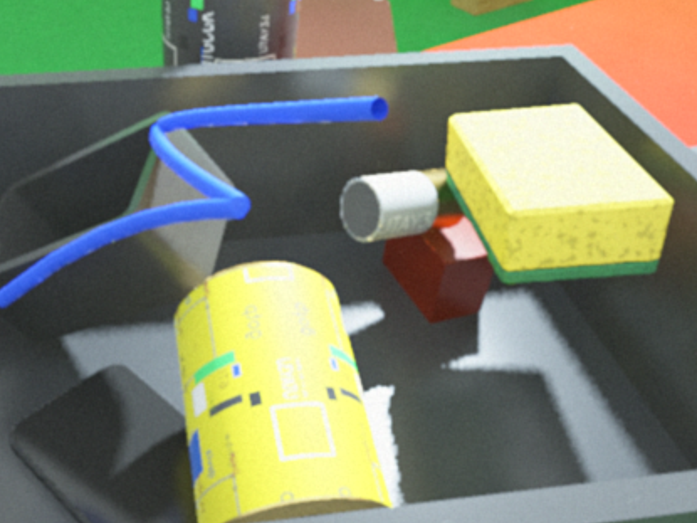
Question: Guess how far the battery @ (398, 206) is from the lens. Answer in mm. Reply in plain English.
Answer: About 424 millimeters.

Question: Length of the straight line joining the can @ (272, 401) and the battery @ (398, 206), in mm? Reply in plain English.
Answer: About 154 millimeters, straight-line.

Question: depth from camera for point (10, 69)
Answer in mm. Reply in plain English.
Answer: The camera is 2587 millimeters from point (10, 69).

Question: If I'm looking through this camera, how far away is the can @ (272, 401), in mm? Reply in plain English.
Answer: That's 303 millimeters.

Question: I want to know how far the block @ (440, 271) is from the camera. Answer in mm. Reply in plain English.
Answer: It's roughly 455 millimeters from the lens.

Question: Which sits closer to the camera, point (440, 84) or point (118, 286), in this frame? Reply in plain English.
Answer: It's point (118, 286).

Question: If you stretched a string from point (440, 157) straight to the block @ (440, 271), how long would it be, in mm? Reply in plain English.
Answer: Best guess: 94 millimeters.

